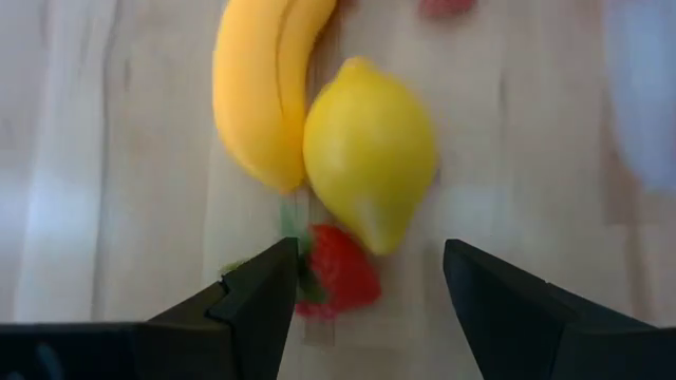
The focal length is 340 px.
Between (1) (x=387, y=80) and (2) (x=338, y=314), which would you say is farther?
(2) (x=338, y=314)

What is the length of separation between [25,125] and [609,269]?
255 millimetres

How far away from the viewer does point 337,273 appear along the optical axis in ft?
0.363

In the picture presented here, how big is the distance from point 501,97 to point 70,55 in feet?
0.646

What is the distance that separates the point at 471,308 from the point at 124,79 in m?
0.172

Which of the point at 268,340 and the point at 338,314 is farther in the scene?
the point at 338,314

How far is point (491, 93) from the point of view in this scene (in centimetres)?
13.2

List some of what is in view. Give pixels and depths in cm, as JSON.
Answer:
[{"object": "small strawberry", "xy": [338, 280], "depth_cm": 11.1}, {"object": "yellow banana", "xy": [259, 95], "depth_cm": 11.6}, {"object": "lemon", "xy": [369, 148], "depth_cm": 10.2}]

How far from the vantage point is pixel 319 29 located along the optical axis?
0.436 ft

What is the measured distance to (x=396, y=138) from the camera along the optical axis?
0.104 metres

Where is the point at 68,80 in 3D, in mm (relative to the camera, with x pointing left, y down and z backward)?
(130, -54, -161)

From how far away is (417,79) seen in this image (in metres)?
0.137

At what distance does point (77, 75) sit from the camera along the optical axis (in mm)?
161

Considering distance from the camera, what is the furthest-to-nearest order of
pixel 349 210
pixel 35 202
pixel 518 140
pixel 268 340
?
pixel 35 202 → pixel 518 140 → pixel 349 210 → pixel 268 340

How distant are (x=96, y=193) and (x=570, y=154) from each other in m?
0.197

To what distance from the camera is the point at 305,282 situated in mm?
112

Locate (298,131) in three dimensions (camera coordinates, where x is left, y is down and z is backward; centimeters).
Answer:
(1.4, -2.1, -11.6)

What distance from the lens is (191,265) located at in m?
0.141
